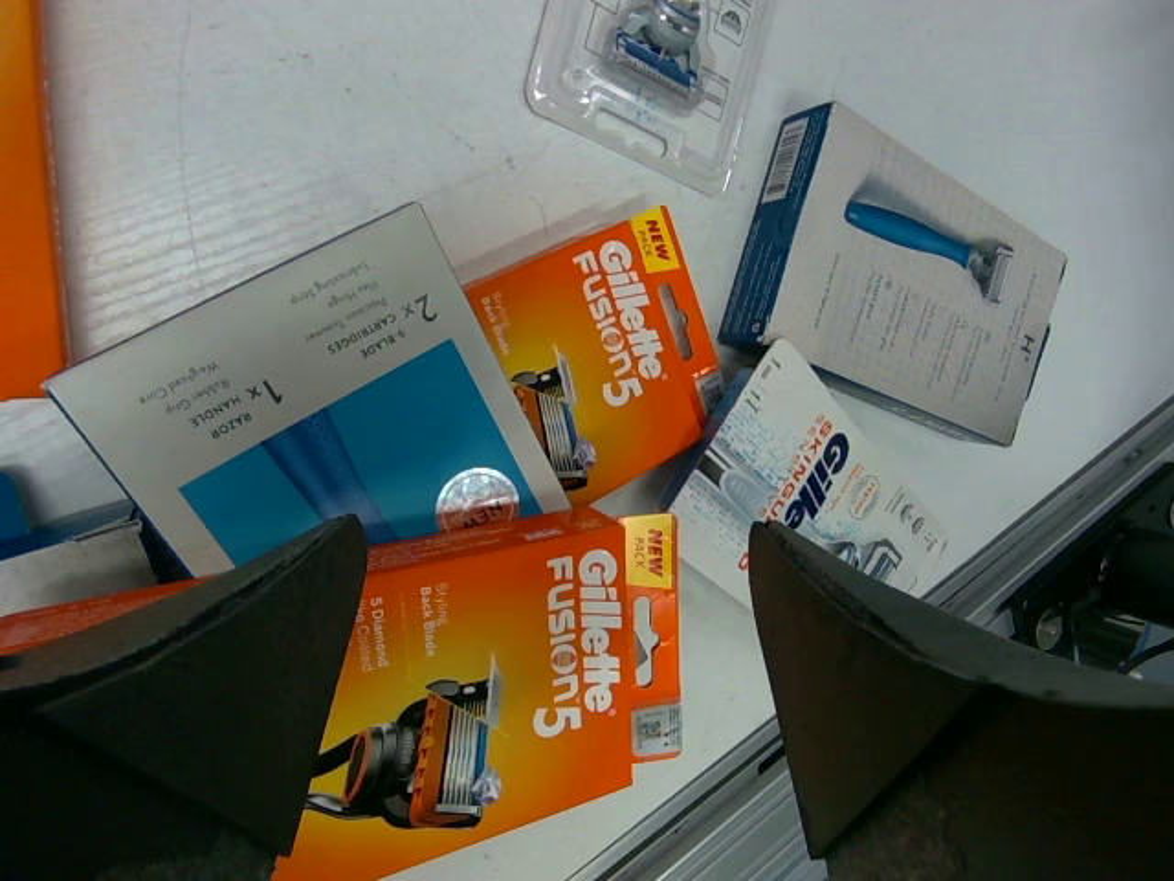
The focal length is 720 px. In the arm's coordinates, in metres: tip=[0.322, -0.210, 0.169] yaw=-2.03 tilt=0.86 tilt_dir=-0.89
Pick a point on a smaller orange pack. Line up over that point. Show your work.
Smaller orange pack: pixel (593, 325)
Going straight down, the gripper lands at: (443, 468)
Gap right in the picture ≈ 0.070 m
Gap up in the picture ≈ 0.049 m
Picture right, in the arm's axes = (cos(yaw), sin(yaw)) = (cos(-2.03), sin(-2.03)) = (-0.443, -0.896)
Picture up, in the arm's axes = (-sin(yaw), cos(yaw)) = (0.896, -0.443)
Move = gap right × picture right + gap up × picture up = 0.070 × (-0.443, -0.896) + 0.049 × (0.896, -0.443) = (0.013, -0.084) m
New position = tip + move = (0.322, -0.210) + (0.013, -0.084) = (0.335, -0.294) m
Distance to move = √(0.013² + (-0.084)²) = 0.085 m
Lined up to begin with (within 0.02 m)? 0.085 ≥ 0.02, so no
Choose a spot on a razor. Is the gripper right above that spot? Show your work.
Razor: pixel (987, 261)
Going straight down, the gripper lands at: (443, 468)
Gap right in the picture ≈ 0.290 m
Gap up in the picture ≈ 0.088 m
Picture right, in the arm's axes = (cos(yaw), sin(yaw)) = (cos(-2.03), sin(-2.03)) = (-0.443, -0.896)
Picture up, in the arm's axes = (-sin(yaw), cos(yaw)) = (0.896, -0.443)
Move = gap right × picture right + gap up × picture up = 0.290 × (-0.443, -0.896) + 0.088 × (0.896, -0.443) = (-0.050, -0.299) m
New position = tip + move = (0.322, -0.210) + (-0.050, -0.299) = (0.272, -0.509) m
Distance to move = √((-0.050)² + (-0.299)²) = 0.303 m
Lined up (within 0.02 m)? 0.303 ≥ 0.02, so no
